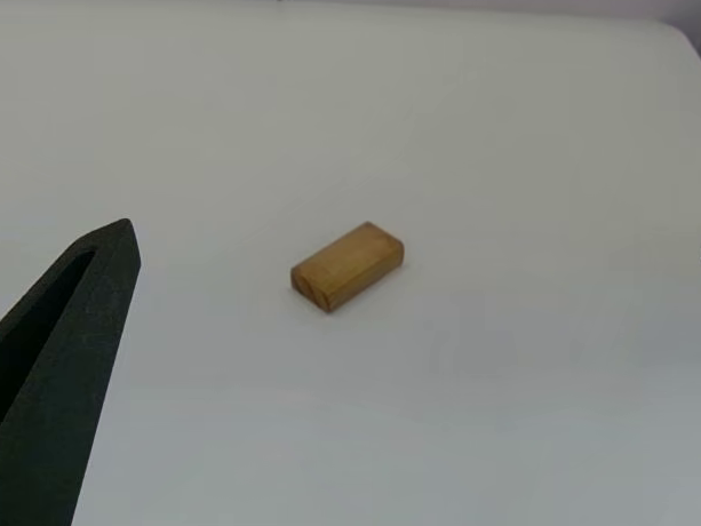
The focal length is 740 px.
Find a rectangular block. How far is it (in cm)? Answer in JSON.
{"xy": [332, 276], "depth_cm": 37.9}
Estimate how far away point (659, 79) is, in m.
0.587
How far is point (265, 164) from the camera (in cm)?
48.1
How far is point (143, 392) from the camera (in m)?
0.338
